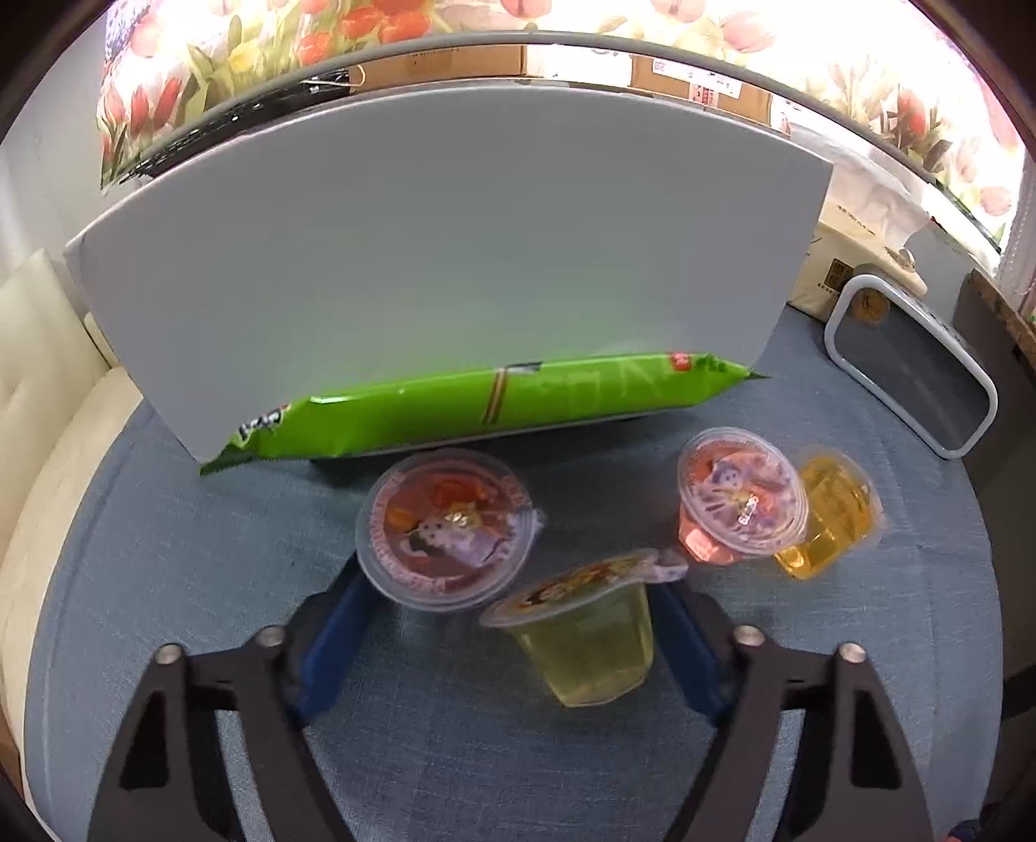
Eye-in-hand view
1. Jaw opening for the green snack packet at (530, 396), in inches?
0.6 in.
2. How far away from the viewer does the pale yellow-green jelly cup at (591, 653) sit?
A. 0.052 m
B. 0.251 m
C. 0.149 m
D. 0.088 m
D. 0.088 m
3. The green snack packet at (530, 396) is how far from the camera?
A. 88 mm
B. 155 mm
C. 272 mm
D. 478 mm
A. 88 mm
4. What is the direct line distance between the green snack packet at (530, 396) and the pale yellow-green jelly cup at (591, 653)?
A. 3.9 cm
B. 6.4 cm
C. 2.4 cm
B. 6.4 cm
